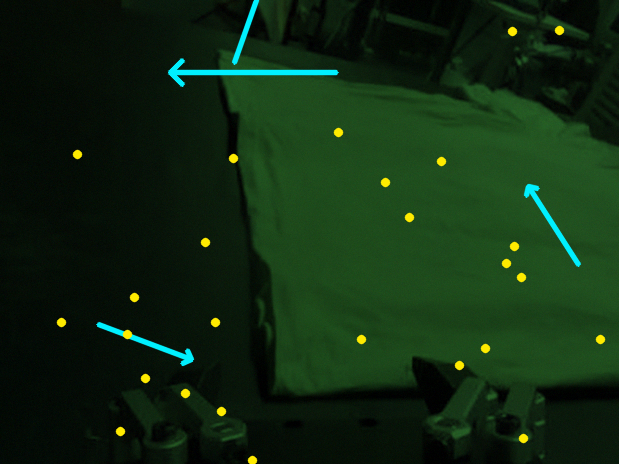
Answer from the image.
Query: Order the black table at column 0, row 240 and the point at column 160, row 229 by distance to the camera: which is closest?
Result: The nearer one is the black table at column 0, row 240.
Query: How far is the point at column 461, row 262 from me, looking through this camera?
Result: Around 36.1 cm.
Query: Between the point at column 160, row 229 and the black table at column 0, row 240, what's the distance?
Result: approx 8.2 cm
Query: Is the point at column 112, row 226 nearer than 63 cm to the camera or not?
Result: Yep
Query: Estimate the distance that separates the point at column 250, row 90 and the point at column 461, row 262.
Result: I'd say 26.8 cm.
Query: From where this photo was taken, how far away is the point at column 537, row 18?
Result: About 166.1 cm from the camera.
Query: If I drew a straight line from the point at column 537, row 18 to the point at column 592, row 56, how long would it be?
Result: Approximately 22.2 cm.
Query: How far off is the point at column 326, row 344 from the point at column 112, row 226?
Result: About 13.8 cm, straight-line.
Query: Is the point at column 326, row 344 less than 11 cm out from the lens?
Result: Nope
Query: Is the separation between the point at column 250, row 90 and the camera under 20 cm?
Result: Nope
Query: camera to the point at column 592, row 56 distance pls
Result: Somewhere near 169.2 cm.
